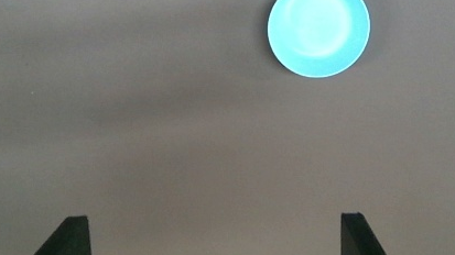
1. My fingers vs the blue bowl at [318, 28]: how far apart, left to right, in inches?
Best guess: 4.2 in right.
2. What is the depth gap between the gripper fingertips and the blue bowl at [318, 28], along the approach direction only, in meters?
Still 0.377 m.
